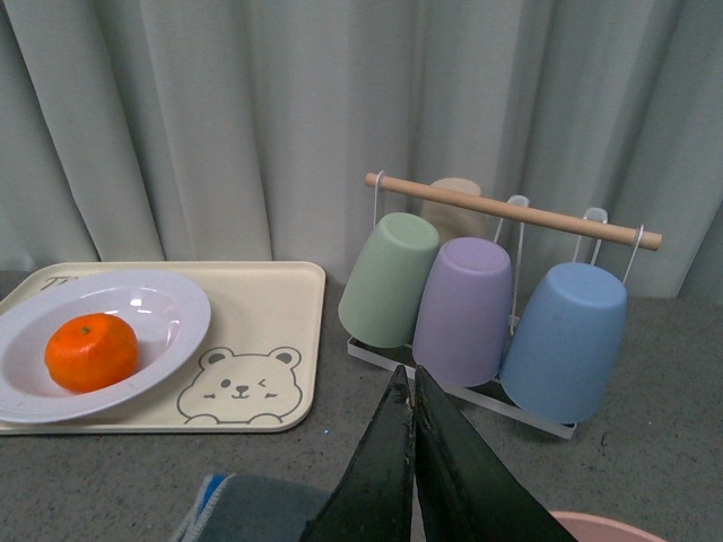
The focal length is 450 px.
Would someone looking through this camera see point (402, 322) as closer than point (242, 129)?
Yes

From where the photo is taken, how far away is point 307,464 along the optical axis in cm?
36.3

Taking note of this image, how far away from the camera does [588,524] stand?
222 millimetres

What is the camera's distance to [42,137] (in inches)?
19.29

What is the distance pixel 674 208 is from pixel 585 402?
33.7 centimetres

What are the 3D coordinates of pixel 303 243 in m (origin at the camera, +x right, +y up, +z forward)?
(-0.076, 0.043, 0.580)

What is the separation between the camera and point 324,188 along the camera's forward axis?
52.2cm

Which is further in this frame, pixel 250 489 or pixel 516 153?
pixel 516 153

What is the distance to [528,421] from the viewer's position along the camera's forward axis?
397 millimetres

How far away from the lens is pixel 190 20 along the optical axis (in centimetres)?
41.4

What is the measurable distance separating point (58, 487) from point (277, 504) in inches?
7.04

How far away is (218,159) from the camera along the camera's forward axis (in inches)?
19.66

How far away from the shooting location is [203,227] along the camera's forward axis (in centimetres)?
55.7

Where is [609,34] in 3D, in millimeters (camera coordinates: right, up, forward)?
(240, 235, 431)

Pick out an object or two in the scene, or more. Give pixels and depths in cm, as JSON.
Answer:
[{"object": "cup rack", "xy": [514, 215], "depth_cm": 38.4}]

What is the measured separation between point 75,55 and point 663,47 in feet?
1.928

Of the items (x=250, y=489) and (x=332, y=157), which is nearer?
(x=250, y=489)

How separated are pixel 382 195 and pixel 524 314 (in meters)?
0.183
